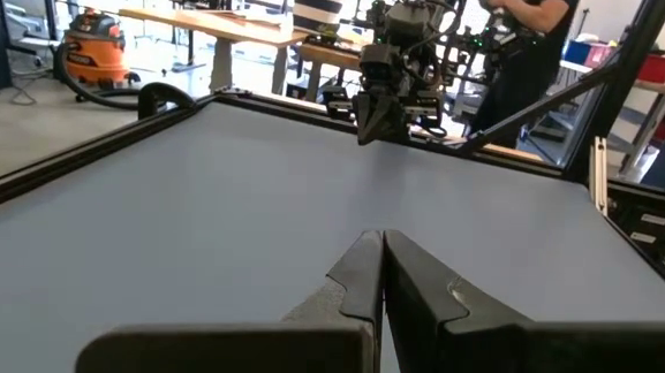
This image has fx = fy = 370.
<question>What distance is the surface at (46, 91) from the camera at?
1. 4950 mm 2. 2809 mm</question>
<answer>2</answer>
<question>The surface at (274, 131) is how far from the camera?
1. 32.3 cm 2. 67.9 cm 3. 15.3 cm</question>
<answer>2</answer>
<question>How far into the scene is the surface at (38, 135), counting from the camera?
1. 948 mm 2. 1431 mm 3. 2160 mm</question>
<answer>3</answer>
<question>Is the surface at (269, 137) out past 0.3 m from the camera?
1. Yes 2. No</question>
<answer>1</answer>
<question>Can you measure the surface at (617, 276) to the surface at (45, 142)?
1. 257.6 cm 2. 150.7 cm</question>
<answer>1</answer>
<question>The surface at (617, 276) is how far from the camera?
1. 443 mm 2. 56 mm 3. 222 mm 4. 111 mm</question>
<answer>1</answer>
